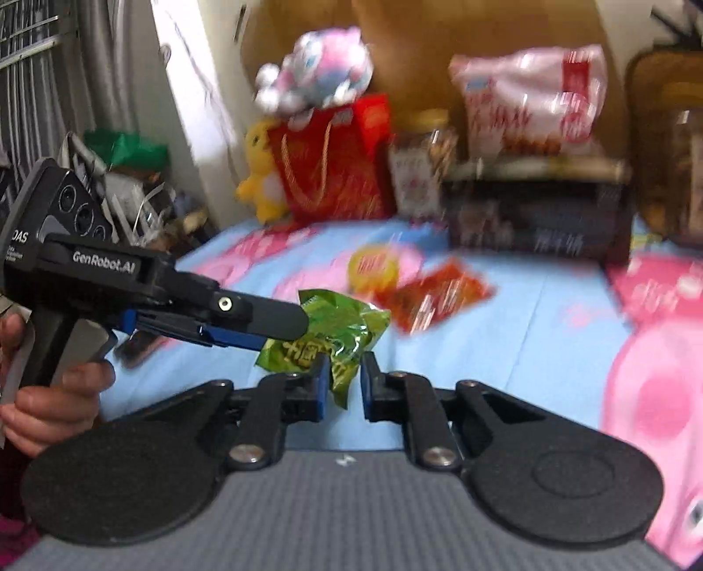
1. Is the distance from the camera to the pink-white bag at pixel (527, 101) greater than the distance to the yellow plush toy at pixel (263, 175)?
no
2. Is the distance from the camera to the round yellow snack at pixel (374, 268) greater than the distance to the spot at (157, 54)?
no
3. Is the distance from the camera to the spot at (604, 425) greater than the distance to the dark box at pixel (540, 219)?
no
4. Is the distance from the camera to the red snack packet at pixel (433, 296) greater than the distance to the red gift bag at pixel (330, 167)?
no
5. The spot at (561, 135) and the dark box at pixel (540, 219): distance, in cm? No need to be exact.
16 centimetres
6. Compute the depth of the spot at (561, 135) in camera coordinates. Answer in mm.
314 millimetres
